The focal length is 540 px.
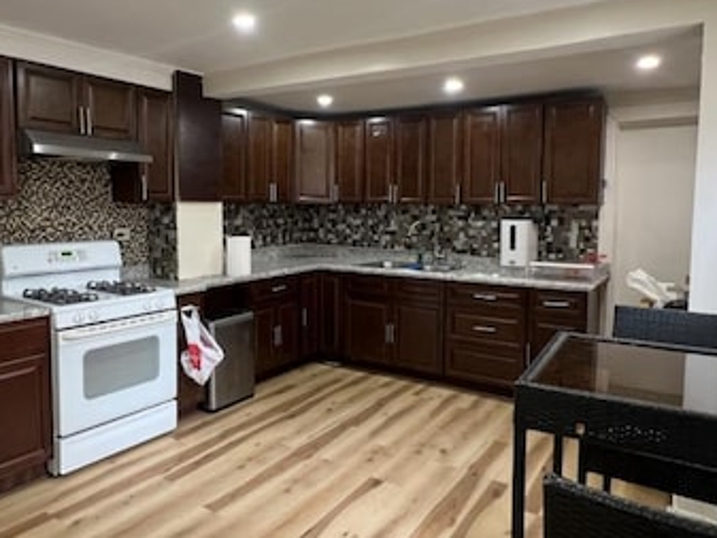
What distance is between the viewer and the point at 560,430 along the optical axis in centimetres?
127

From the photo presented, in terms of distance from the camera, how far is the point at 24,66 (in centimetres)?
278

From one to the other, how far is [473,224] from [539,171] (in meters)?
0.86

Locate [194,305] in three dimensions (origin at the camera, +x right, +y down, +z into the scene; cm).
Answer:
(-109, 23, 352)

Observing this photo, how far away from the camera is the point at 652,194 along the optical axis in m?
4.42

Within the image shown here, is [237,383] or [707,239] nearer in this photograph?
[707,239]

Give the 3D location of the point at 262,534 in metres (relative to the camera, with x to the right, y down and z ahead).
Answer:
(-0.42, 1.13, 2.37)

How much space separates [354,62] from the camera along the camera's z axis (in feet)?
10.7

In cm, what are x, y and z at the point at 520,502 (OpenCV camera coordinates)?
(37, 54, 134)

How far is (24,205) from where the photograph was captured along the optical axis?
3.09 metres

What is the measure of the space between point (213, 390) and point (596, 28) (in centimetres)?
302

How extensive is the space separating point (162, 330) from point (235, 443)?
794 millimetres

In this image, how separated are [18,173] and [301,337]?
2.47 m

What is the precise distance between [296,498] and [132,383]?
1163 millimetres

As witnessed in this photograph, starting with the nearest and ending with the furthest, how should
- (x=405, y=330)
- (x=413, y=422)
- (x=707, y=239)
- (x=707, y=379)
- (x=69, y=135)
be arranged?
(x=707, y=379) < (x=707, y=239) < (x=69, y=135) < (x=413, y=422) < (x=405, y=330)

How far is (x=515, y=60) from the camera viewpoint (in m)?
2.93

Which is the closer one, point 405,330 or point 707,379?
point 707,379

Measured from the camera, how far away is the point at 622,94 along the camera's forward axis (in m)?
4.26

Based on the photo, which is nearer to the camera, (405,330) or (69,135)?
(69,135)

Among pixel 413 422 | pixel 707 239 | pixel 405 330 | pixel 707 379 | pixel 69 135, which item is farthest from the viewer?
pixel 405 330

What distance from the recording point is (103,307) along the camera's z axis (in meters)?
2.87

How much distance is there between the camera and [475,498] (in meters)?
2.73

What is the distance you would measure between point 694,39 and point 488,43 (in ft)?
3.11
